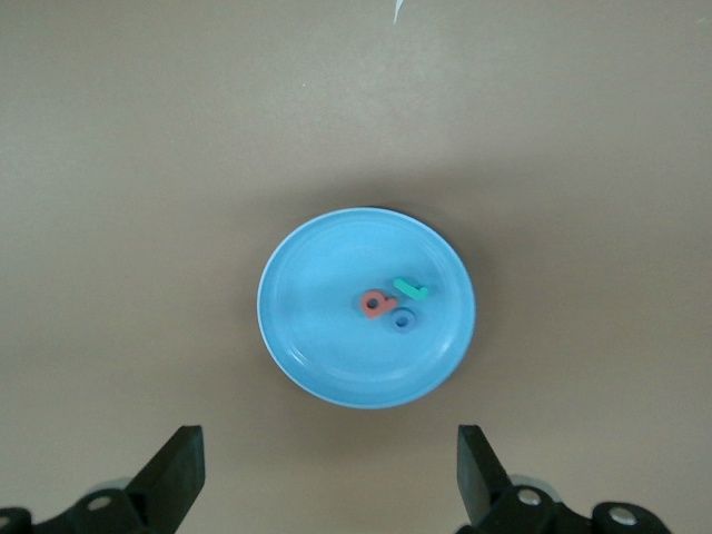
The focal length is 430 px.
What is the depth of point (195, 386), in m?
0.46
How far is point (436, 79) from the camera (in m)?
0.35
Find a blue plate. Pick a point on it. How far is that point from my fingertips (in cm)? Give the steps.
Where the fingertips would meet: at (332, 434), depth ≈ 16.4 cm
Blue plate: at (349, 358), depth ≈ 42.4 cm
Ahead = object depth - fingertip depth = 42.4 - 16.4 = 26.0 cm
Right of the fingertips ≈ 0.1 cm
Down from the fingertips ≈ 2.3 cm
Distance = √(ahead² + right² + down²) = √(26.0² + 0.1² + 2.3²) = 26.1 cm
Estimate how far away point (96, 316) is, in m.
0.44
